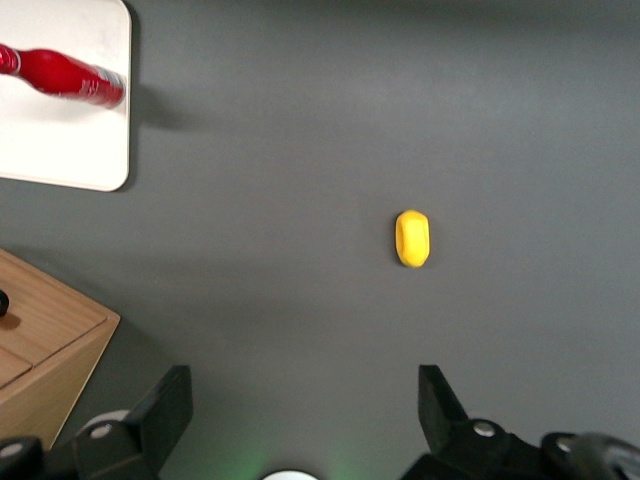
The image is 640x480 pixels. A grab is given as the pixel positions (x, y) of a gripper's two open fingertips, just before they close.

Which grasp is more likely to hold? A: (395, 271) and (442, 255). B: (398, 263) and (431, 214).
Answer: B

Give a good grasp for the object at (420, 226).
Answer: [[389, 238], [431, 236]]

